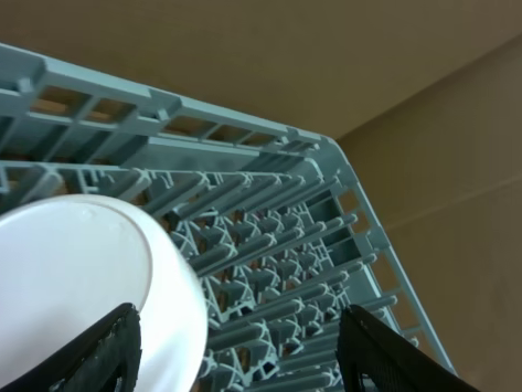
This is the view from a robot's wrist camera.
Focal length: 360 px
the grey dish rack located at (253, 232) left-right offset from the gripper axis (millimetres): 14 right
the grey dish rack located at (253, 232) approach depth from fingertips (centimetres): 25.6
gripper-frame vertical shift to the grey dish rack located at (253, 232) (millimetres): 126 down
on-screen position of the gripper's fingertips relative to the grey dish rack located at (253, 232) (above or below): below
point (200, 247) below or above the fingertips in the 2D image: above
